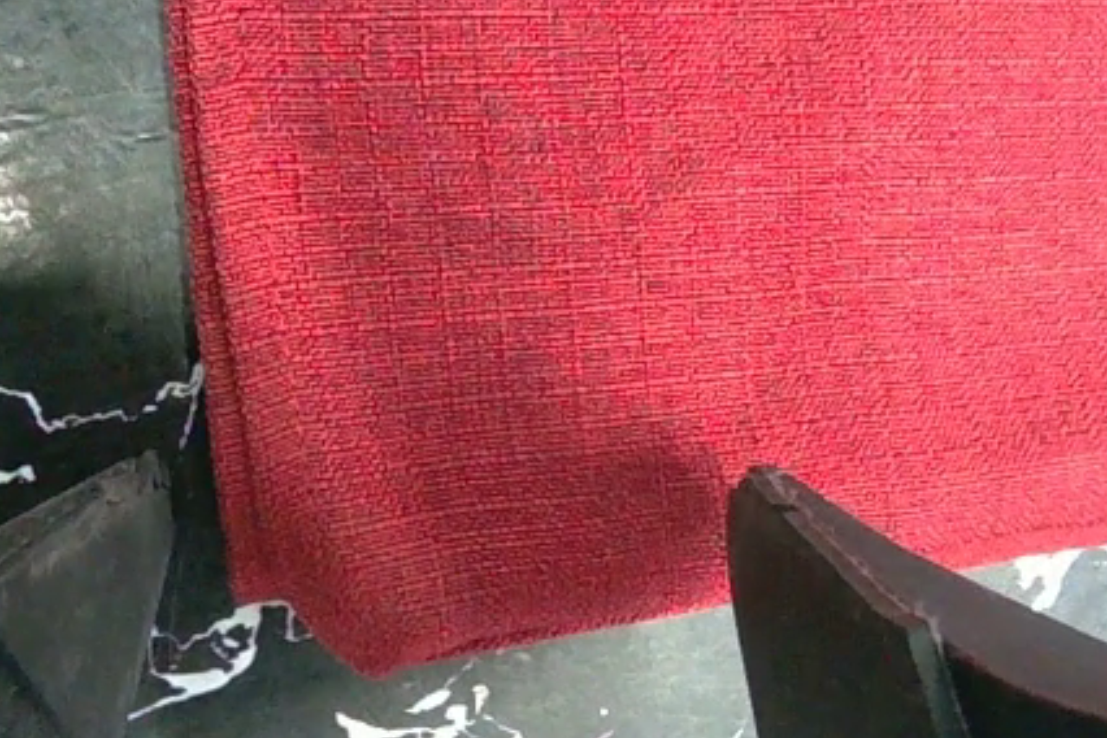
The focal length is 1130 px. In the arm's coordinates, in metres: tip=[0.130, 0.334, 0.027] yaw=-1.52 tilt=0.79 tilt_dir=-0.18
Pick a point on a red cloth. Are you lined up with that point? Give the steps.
Red cloth: at (913, 107)
Spot straight below the gripper: (428, 475)
Gap right in the picture ≈ 0.072 m
Gap up in the picture ≈ 0.051 m
Picture right, in the arm's axes = (cos(yaw), sin(yaw)) = (cos(-1.52), sin(-1.52)) = (0.051, -0.999)
Picture up, in the arm's axes = (-sin(yaw), cos(yaw)) = (0.999, 0.051)
Move = gap right · picture right + gap up · picture up = 0.072 · (0.051, -0.999) + 0.051 · (0.999, 0.051) = (0.055, -0.069) m
New position = tip + move = (0.130, 0.334) + (0.055, -0.069) = (0.185, 0.265) m
Distance to move = √(0.055² + (-0.069)²) = 0.088 m
Lined up (within 0.02 m)? 0.088 ≥ 0.02, so no
